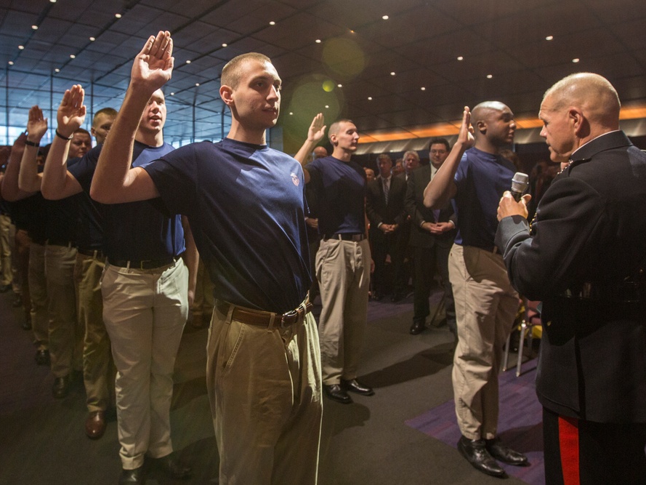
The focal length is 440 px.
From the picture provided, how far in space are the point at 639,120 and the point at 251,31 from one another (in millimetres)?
11152

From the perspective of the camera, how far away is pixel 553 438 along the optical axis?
1353 mm

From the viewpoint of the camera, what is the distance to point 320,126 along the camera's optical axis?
2621 millimetres

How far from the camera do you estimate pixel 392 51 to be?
9.90 m

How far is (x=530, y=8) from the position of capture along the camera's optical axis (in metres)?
7.22

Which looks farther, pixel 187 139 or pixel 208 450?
pixel 187 139

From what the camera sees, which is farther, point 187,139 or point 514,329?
point 187,139

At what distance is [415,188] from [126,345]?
3503mm

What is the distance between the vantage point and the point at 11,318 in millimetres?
4983

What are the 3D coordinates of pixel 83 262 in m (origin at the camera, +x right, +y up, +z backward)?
(-1.43, -0.12, -2.64)

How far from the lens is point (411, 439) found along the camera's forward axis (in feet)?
8.32

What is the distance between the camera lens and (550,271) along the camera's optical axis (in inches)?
49.8

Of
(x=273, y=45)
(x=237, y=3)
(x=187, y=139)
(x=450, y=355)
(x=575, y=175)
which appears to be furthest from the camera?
(x=187, y=139)

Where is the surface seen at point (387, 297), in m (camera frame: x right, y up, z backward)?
(0.90, -0.76, -6.19)

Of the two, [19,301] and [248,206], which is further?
[19,301]

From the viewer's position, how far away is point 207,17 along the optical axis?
8.57m

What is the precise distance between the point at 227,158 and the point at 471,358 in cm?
163

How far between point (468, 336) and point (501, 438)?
78 centimetres

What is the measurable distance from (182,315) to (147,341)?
197mm

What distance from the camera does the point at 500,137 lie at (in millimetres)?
2337

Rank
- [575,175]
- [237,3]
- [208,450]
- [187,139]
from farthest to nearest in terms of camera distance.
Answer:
1. [187,139]
2. [237,3]
3. [208,450]
4. [575,175]

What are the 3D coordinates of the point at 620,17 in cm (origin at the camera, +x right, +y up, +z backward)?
(489, 369, -729)

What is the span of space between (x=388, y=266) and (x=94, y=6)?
7364 mm
